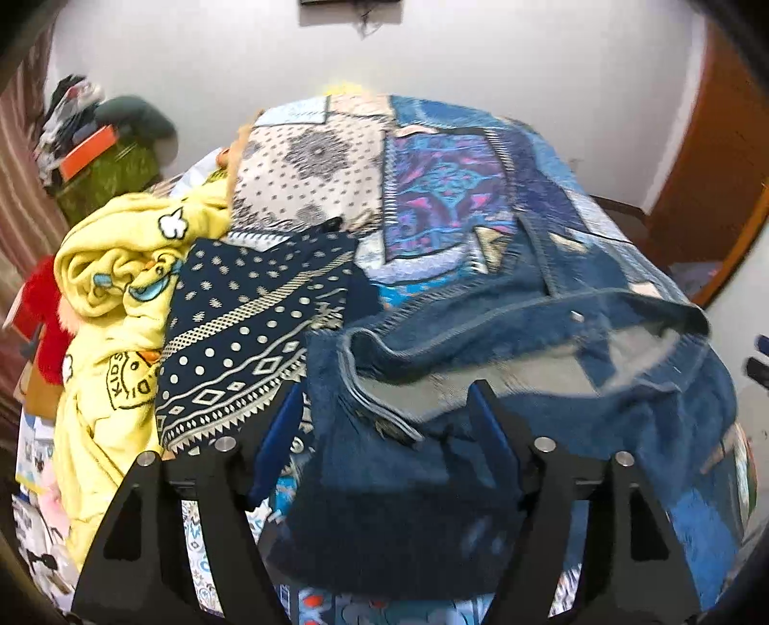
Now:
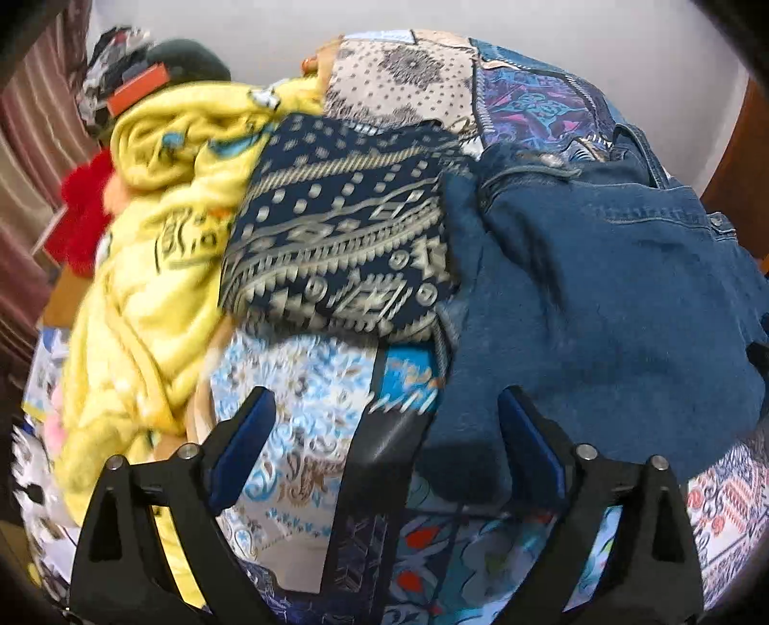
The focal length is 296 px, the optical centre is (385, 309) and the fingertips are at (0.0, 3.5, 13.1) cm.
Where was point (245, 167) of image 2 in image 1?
[160, 313]
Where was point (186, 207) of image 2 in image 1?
[122, 352]
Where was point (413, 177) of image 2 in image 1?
[293, 319]
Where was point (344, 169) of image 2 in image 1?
[234, 320]
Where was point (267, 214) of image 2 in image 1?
[177, 377]
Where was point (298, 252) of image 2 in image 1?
[201, 414]
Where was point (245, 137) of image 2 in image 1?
[158, 280]
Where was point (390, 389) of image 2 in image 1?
[281, 505]
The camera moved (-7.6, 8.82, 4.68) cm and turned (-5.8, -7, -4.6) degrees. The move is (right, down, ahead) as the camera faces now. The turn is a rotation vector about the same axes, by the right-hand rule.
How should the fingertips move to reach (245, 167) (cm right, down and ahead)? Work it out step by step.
In image 1: (160, 313)
Lens distortion: too large to triangulate
Estimated depth ≈ 22.0 cm
Right of the camera ≈ -12.5 cm
Down from the camera ≈ -12.7 cm
Offset = (right, down, depth) − fingertips = (-12.5, -12.7, 22.0) − (0.0, 3.5, 13.1) = (-12.5, -16.2, 8.9) cm
Between the fingers? no
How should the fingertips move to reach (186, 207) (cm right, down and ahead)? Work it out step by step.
In image 1: (122, 352)
Lens distortion: too large to triangulate
Estimated depth ≈ 20.5 cm
Right of the camera ≈ -17.5 cm
Down from the camera ≈ -8.9 cm
Offset = (right, down, depth) − fingertips = (-17.5, -8.9, 20.5) − (0.0, 3.5, 13.1) = (-17.5, -12.4, 7.4) cm
Between the fingers? no
